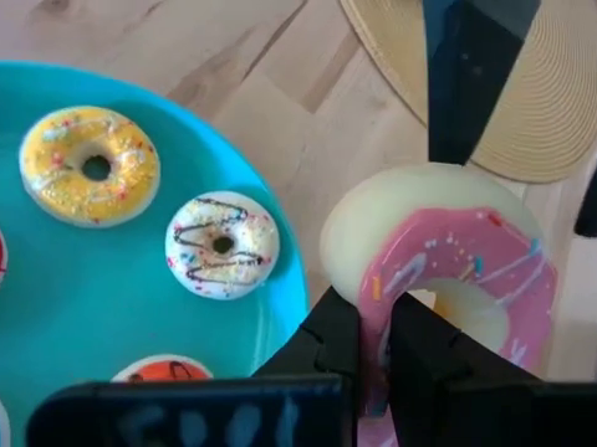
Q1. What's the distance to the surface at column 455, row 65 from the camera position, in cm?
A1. 11.9cm

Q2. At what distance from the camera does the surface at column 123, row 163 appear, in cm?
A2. 17.0cm

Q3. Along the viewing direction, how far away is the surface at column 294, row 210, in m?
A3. 0.224m

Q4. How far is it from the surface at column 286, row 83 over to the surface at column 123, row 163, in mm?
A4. 111mm

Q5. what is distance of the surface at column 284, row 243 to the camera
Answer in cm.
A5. 19.4cm

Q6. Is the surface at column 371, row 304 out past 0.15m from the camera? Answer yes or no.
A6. no

